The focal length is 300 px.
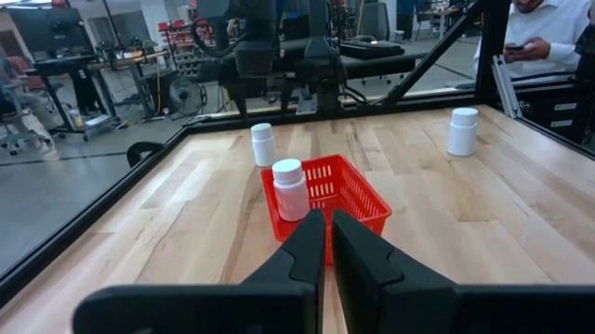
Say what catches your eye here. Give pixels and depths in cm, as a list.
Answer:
- table (465, 199): 39.1 cm

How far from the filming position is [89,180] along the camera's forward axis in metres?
2.42

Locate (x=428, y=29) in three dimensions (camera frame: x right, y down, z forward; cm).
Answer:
(154.1, -169.8, 359.4)

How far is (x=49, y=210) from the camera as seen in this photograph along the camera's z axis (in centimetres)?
208.1

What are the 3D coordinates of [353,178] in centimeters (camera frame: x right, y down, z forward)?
(6.6, 1.1, 37.1)

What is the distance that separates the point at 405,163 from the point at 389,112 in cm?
27.1

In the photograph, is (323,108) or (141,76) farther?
(141,76)

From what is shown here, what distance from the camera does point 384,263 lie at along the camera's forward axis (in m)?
0.07

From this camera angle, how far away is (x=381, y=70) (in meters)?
1.07

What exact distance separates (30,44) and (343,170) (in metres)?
3.86

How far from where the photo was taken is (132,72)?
3.40 meters

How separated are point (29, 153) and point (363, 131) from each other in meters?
3.90

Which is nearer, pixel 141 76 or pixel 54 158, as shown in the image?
pixel 54 158

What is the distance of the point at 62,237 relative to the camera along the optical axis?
1.350 ft

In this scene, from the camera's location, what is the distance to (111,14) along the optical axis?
3.55 meters

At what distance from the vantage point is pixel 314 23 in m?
0.63

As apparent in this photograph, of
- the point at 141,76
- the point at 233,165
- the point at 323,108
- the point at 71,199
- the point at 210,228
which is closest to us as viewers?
the point at 210,228

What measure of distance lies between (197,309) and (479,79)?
2.678ft
